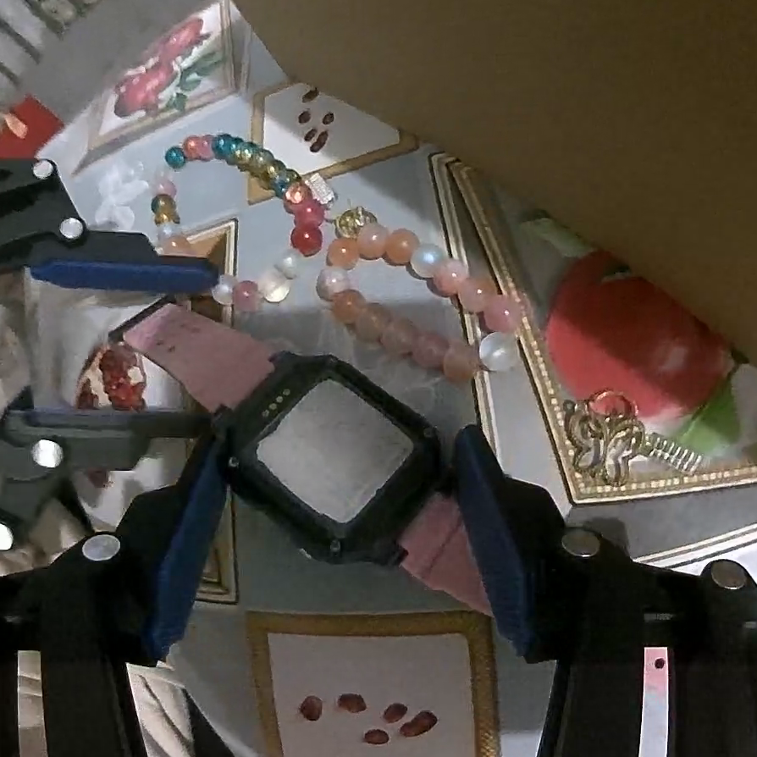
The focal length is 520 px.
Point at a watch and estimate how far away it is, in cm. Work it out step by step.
Location: (329, 452)
Edge pixels: (269, 514), (377, 389)
Apparent size = sqrt((377 - 269)**2 + (514 - 389)**2) = 165 px
Actual size ~ 3.8 cm
Depth = focal length * actual size / apparent size = 520 * 3.8 / 165 = 12.0 cm
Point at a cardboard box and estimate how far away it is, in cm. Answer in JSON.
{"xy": [705, 9], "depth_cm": 4.5}
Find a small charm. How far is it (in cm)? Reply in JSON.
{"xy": [602, 426], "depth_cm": 11.0}
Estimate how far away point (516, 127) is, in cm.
11.1
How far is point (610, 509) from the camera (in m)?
0.102
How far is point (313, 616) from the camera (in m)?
0.119
